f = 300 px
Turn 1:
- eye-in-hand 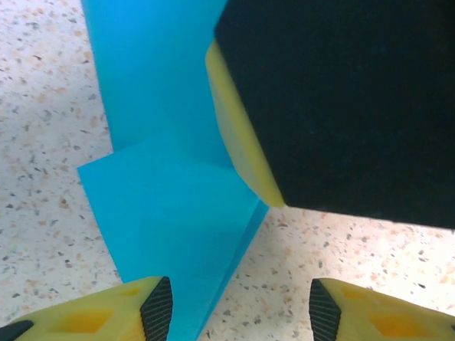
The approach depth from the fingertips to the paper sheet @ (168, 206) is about 3.7 cm.
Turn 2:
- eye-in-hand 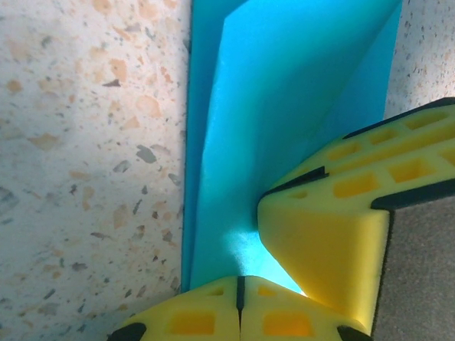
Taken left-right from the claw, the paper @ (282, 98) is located 1.1 cm to the right.
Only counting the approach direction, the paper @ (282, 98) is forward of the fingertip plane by 1.8 cm.
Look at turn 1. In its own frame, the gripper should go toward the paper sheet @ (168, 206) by 3.0 cm to the left and 0.8 cm up.
